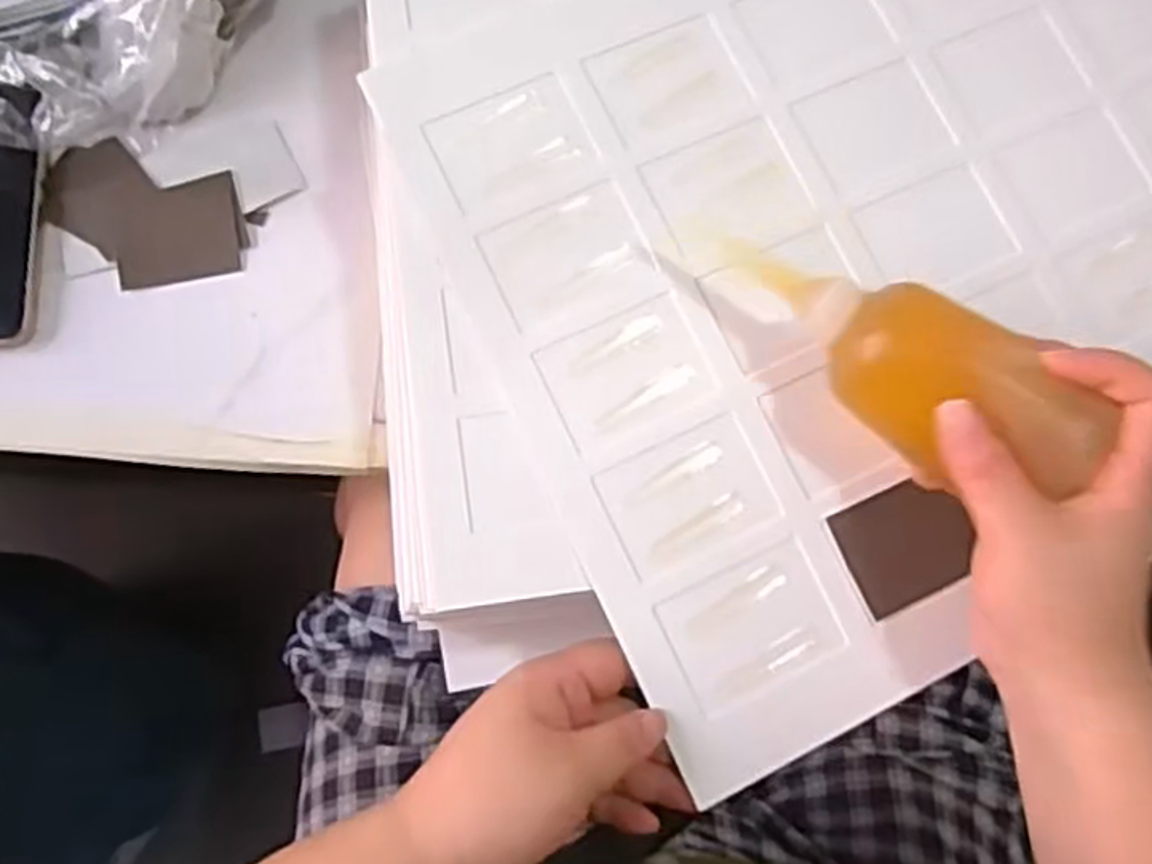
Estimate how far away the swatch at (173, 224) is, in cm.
56.2
